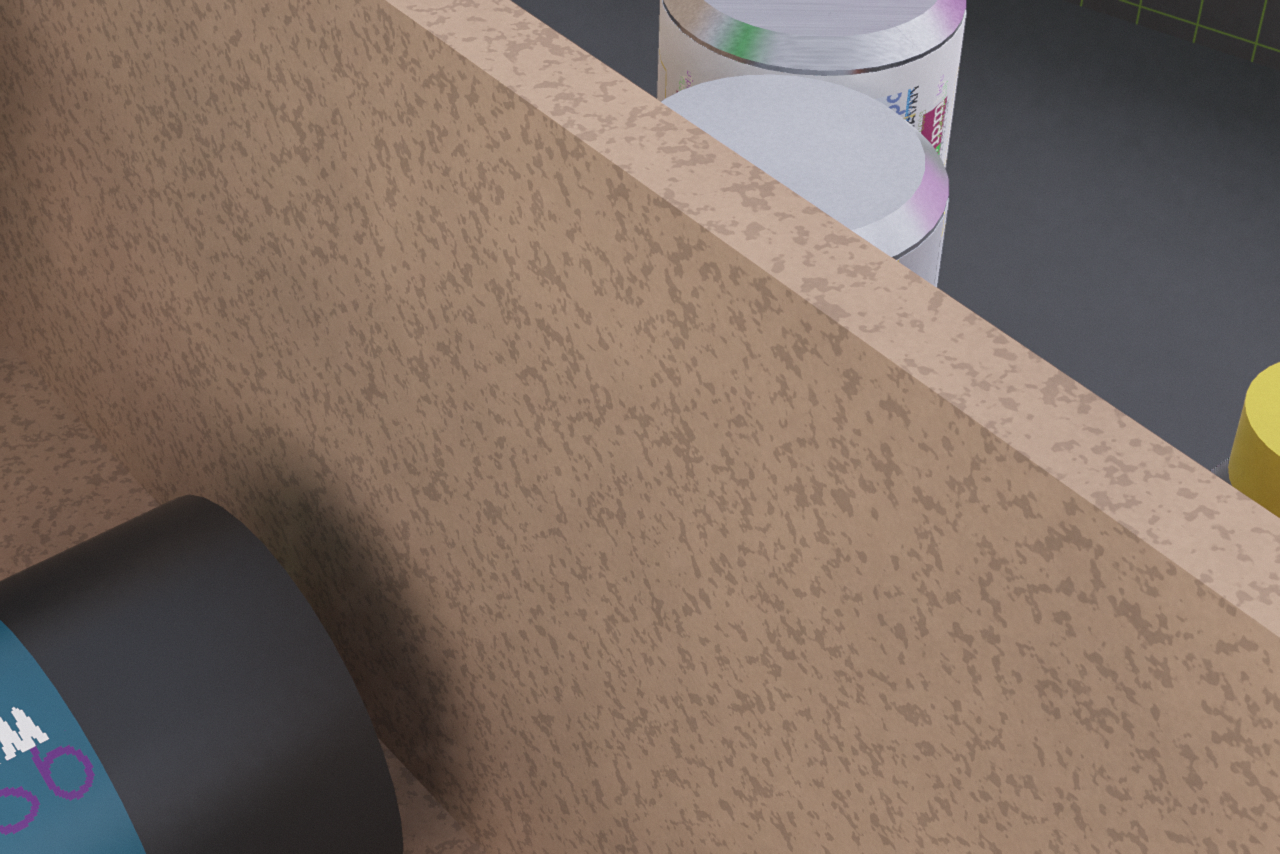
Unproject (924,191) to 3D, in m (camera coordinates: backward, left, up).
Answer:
(-0.326, -0.043, 0.035)

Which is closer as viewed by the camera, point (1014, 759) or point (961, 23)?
point (1014, 759)

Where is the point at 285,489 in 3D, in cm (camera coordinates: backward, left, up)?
(-39.9, 6.5, -1.1)

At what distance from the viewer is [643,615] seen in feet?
1.01

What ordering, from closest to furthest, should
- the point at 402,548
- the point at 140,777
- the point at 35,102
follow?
the point at 140,777
the point at 402,548
the point at 35,102

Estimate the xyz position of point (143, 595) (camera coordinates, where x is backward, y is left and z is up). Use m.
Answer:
(-0.335, 0.077, -0.026)

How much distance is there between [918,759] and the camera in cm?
26.6

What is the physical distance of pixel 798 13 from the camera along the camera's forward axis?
0.36 m

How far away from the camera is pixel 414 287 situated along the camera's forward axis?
0.32 m

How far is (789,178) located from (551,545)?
2.58 inches

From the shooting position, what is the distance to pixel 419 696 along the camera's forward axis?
1.275ft

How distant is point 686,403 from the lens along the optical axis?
275mm

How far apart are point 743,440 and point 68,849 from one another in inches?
4.76

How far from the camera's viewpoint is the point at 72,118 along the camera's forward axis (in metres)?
0.41

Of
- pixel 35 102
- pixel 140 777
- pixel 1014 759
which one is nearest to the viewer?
pixel 1014 759

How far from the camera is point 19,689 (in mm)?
321

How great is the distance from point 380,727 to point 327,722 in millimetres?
77

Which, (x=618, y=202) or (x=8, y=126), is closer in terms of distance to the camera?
(x=618, y=202)

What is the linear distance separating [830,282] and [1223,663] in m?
0.06

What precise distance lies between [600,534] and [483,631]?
5.4 cm

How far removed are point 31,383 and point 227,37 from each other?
0.18 m

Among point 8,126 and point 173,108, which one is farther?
point 8,126

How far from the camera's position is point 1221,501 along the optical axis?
22.1cm
